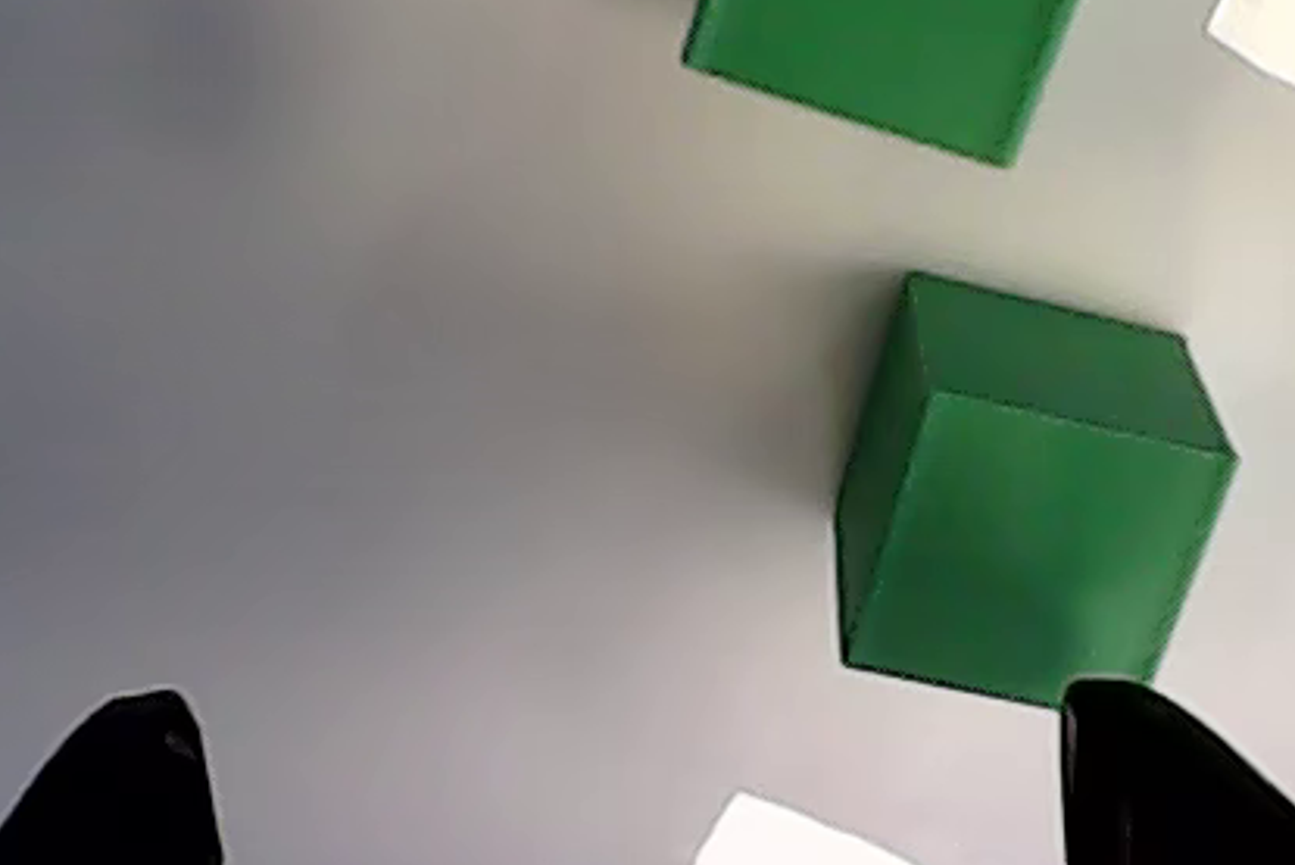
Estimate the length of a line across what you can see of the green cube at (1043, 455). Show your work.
Physical size ≈ 2.8 cm
Edge pixels: (986, 694), (1077, 314)
Apparent size = sqrt((1077 - 986)^2 + (694 - 314)^2) = 391 px
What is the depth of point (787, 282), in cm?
12.6
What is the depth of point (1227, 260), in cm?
12.4
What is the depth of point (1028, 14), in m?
0.099
